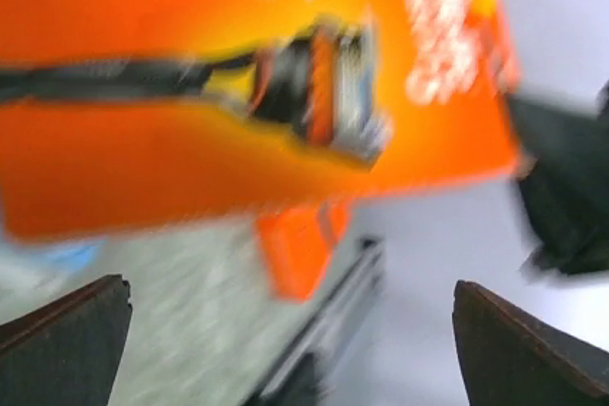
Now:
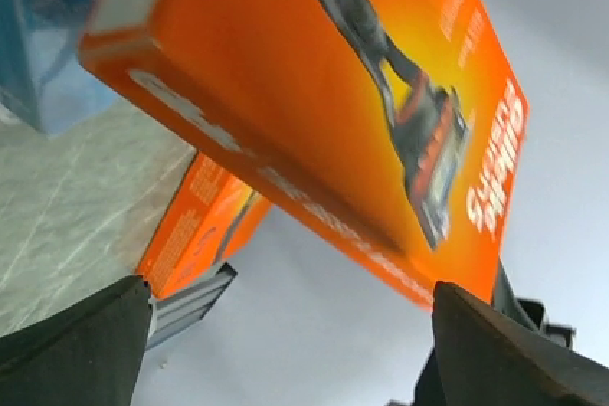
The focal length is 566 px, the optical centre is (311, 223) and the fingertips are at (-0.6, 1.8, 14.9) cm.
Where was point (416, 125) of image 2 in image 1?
[282, 92]
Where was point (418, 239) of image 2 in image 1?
[340, 177]
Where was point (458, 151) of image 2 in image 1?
[362, 63]
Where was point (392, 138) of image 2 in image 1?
[253, 126]
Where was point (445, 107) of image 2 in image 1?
[314, 46]
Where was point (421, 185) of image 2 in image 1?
[319, 131]
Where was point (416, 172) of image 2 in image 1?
[305, 126]
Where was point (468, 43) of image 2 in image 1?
out of view
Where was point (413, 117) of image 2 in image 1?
[272, 89]
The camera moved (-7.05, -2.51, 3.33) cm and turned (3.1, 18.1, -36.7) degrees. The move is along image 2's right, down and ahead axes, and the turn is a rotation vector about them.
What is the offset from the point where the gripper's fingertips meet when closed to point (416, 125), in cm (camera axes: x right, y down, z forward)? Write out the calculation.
In image 1: (282, 92)
Lens distortion: small
Without the rotation = (282, 92) rotated by (-3.1, -18.1, 36.7) degrees = (188, 69)
Disparity in x = 188 - 416 = -228 px
Pixels from centre = 188 - 311 = -123 px
Depth = (focal length · move right - pixels from centre · move ahead) / disparity = (566 · (-7.05) - (-123) · 3.33) / (-228) = (-3990.3 - (-409.59)) / (-228) = -3580.71 / (-228) = 15.7 cm
Right of the camera = (x - centre x) · depth / focal length = (416 - 311) · 15.7 / 566 = 2.9 cm
Down from the camera = (y - centre y) · depth / focal length = (125 - 223) · 15.7 / 566 = -2.7 cm
Offset = (right, down, depth) - fingertips = (2.9, -2.7, 15.7) - (-0.6, 1.8, 14.9) = (3.5, -4.5, 0.8) cm
Between the fingers? no
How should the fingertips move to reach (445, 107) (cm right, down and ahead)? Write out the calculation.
In image 1: (314, 46)
Lens distortion: small
Without the rotation = (314, 46) rotated by (-3.1, -18.1, 36.7) degrees = (242, 56)
Disparity in x = 242 - 445 = -203 px
Pixels from centre = 242 - 311 = -69 px
Depth = (focal length · move right - pixels from centre · move ahead) / disparity = (566 · (-7.05) - (-69) · 3.33) / (-203) = (-3990.3 - (-229.77)) / (-203) = -3760.53 / (-203) = 18.5 cm
Right of the camera = (x - centre x) · depth / focal length = (445 - 311) · 18.5 / 566 = 4.4 cm
Down from the camera = (y - centre y) · depth / focal length = (107 - 223) · 18.5 / 566 = -3.8 cm
Offset = (right, down, depth) - fingertips = (4.4, -3.8, 18.5) - (-0.6, 1.8, 14.9) = (5.0, -5.6, 3.6) cm
Between the fingers? no
